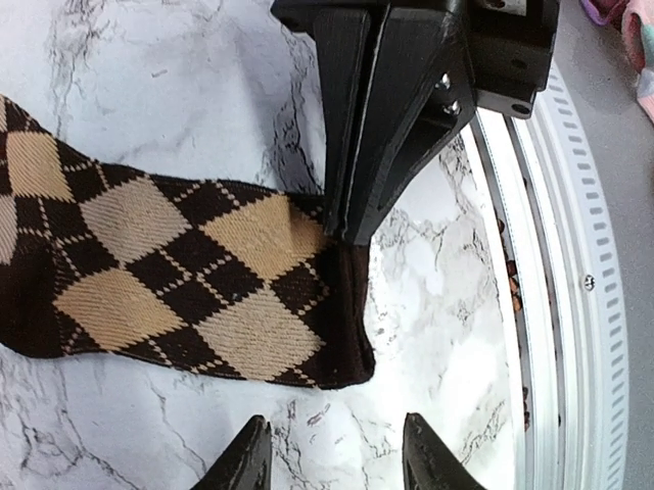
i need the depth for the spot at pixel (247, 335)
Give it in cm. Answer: 12.7 centimetres
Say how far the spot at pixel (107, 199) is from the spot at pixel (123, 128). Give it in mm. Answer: 36 millimetres
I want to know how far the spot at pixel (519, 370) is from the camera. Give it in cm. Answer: 15.9 centimetres
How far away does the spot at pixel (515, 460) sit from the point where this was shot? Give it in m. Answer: 0.151 metres
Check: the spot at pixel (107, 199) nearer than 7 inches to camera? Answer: yes
